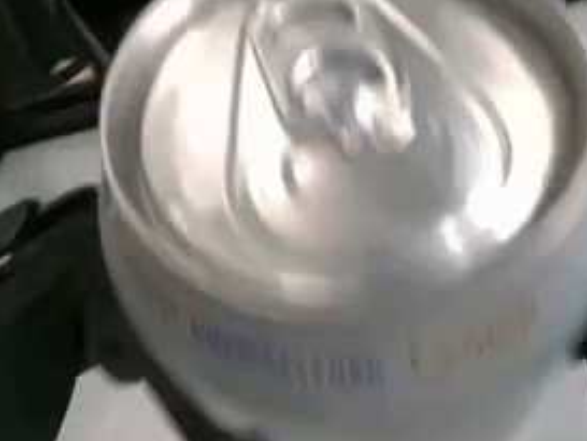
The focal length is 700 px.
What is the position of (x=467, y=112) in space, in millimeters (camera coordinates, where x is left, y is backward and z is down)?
(-20, -80, -12)

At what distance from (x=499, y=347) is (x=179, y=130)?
4.4cm

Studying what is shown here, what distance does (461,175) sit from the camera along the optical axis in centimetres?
7.8

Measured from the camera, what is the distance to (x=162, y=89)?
0.282 ft

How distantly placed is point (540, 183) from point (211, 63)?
0.135 feet

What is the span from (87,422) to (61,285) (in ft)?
1.02

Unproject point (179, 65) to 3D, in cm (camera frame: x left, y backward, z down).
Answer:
(1.4, -8.7, -1.9)

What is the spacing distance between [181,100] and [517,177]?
40 mm

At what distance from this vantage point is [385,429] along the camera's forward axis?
83mm

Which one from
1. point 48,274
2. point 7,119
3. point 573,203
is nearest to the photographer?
point 573,203

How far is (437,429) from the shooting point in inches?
3.36

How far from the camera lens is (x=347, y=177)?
0.08 metres

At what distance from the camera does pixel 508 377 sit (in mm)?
82

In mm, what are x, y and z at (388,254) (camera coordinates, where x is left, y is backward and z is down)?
(-10, -76, 4)

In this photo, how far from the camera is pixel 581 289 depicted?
82 mm

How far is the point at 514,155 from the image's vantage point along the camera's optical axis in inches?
3.12

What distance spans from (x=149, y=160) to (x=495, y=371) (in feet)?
0.15

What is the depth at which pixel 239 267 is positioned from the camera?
3.04 inches

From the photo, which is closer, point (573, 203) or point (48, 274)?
point (573, 203)

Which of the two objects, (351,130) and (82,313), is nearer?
(351,130)

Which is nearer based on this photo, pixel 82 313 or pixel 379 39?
pixel 379 39

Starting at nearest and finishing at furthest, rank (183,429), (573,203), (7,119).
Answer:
1. (573,203)
2. (183,429)
3. (7,119)

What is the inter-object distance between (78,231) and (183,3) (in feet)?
0.29
